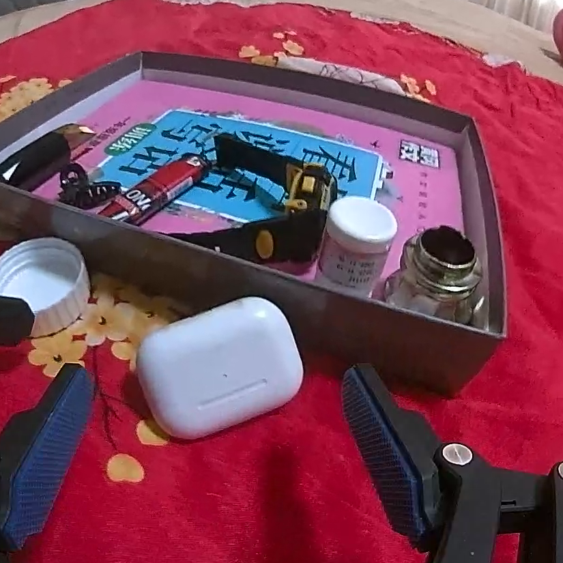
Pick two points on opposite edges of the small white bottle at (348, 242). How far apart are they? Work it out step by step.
Real span ≈ 2.5 cm
Edges: (323, 236), (389, 252)
Apparent span = √((389 − 323)² + (252 − 236)²) = 68 px
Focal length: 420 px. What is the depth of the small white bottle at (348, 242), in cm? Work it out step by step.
Depth = focal length × real span ÷ apparent span = 420 × 2.5 ÷ 68 = 15.4 cm
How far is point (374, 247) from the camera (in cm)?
14.1
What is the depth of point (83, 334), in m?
0.176
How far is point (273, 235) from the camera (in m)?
0.172
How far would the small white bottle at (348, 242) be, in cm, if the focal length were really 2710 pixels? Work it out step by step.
Depth = focal length × real span ÷ apparent span = 2710 × 2.5 ÷ 68 = 99.6 cm
